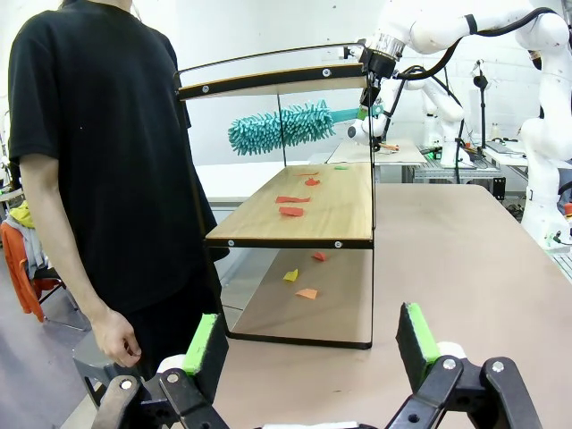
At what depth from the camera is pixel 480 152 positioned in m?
2.096

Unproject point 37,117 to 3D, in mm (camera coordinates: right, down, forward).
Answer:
(-360, -160, 332)

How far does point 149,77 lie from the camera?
0.514 meters

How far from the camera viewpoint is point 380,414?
0.984 feet

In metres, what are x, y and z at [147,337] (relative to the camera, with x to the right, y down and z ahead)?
(-0.293, 0.214, 0.578)

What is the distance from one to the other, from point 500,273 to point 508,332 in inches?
6.51

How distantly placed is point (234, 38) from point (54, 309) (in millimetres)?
2748

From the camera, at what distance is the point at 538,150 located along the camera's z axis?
2.431 feet

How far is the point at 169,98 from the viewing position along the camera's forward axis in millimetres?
570

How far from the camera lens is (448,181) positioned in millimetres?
1883

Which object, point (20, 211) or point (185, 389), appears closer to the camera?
point (185, 389)

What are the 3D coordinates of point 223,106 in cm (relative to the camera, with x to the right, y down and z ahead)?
(-56.1, -100.7, 245.0)

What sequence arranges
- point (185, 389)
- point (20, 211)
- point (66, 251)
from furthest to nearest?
point (20, 211), point (66, 251), point (185, 389)

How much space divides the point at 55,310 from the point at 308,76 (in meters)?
2.495

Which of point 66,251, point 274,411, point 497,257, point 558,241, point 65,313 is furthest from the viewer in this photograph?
point 65,313

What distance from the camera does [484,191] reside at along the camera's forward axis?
3.088ft

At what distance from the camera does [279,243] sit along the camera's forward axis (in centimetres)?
36.7

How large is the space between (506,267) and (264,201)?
46.8cm

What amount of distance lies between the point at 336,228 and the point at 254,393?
0.722 ft

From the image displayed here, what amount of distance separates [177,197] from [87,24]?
372 millimetres

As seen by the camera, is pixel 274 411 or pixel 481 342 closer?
pixel 274 411

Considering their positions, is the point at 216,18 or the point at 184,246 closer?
the point at 184,246

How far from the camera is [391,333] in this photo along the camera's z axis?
0.419 metres
